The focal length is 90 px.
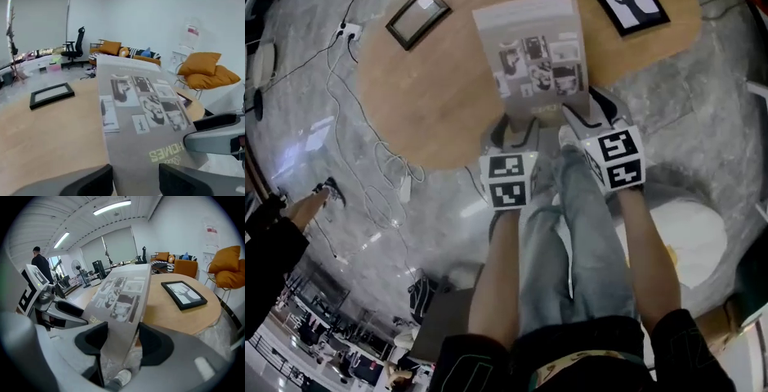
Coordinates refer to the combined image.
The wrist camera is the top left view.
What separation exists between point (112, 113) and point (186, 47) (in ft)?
6.790

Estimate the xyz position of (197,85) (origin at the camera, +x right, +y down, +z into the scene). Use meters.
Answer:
(0.816, -0.180, 0.874)

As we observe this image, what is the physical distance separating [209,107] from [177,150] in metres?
1.681

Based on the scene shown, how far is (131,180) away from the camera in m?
0.072

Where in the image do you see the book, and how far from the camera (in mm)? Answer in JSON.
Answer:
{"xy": [138, 125], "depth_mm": 109}

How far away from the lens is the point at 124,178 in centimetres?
7.3

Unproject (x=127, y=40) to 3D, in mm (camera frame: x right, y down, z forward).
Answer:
(101, -1786, 2814)

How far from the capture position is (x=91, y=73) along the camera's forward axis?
221.4 centimetres

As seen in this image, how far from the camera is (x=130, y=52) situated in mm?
2648

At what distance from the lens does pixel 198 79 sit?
87.1 cm

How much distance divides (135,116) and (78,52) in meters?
3.850

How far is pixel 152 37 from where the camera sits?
212.7 centimetres

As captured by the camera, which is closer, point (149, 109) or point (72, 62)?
point (149, 109)

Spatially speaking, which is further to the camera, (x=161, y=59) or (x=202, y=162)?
(x=161, y=59)

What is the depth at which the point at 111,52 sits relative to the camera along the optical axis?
297.5 cm

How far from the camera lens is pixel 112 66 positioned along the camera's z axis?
163mm

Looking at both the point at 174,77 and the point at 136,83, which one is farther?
the point at 174,77

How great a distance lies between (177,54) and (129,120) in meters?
1.904
